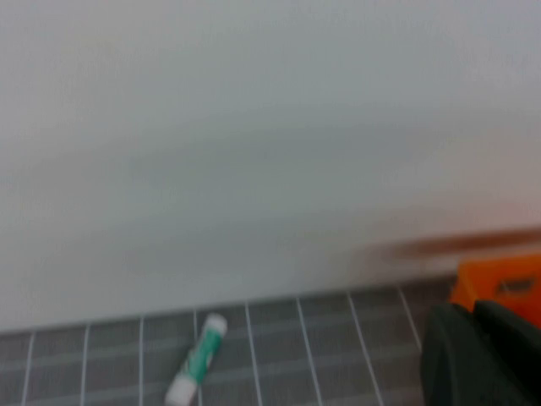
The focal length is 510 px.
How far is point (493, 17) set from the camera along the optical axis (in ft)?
0.973

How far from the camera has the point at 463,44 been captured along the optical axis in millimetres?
306

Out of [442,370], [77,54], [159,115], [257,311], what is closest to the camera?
[442,370]

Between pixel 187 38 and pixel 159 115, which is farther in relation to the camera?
pixel 159 115

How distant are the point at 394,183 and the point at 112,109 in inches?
8.24

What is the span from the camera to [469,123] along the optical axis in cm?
35.4

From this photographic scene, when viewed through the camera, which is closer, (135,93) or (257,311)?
(135,93)

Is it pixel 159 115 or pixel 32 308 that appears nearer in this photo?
pixel 159 115

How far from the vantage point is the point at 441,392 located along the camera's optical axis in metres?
0.095

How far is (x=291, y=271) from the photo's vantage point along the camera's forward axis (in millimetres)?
458

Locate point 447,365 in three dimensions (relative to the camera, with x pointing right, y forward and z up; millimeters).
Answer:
(31, 89, -27)

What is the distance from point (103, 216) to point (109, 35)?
0.148 m

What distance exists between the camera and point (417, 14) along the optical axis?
0.947 feet

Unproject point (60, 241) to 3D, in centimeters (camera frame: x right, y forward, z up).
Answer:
(-15.8, 39.1, -2.3)

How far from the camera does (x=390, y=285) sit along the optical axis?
0.507 meters

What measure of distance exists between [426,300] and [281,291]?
5.68 inches

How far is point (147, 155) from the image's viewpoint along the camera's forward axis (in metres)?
0.338

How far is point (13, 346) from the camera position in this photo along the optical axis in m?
0.487

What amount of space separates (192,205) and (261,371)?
0.575 ft

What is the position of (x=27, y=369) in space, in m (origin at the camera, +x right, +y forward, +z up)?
(-0.220, 0.471, -0.145)

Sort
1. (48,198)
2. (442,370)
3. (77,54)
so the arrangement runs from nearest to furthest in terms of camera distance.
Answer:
(442,370) → (77,54) → (48,198)

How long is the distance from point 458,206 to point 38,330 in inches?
15.54

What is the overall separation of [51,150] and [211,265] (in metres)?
0.166
